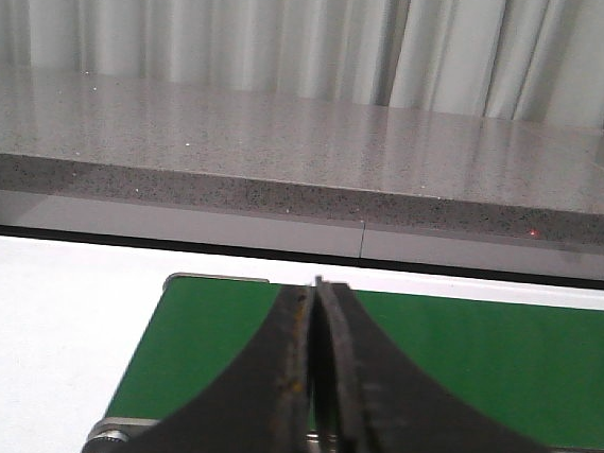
- the spot at (118, 24) distance from lens: 1.034 m
- estimated depth of the spot at (434, 108): 1.137 m
- larger camera distance the spot at (568, 448) or the spot at (518, 293): The spot at (518, 293)
